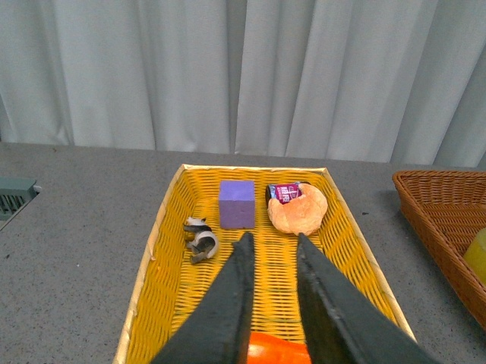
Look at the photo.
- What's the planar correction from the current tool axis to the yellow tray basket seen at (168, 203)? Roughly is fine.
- 0.12 m left, 0.19 m down
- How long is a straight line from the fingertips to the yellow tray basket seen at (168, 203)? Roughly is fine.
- 0.38 m
